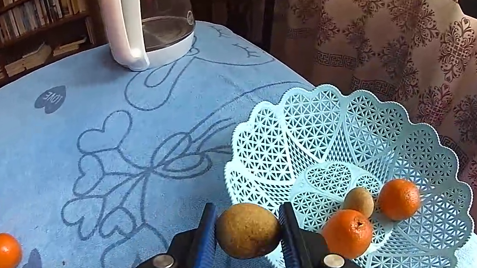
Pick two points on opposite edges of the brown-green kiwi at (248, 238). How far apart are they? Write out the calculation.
True size ≈ 2.3 cm
Edges: (248, 203), (248, 259)
Size in pixels = 259 − 203 = 56 px
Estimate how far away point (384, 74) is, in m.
0.738
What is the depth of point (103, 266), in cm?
17.7
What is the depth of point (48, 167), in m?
0.243
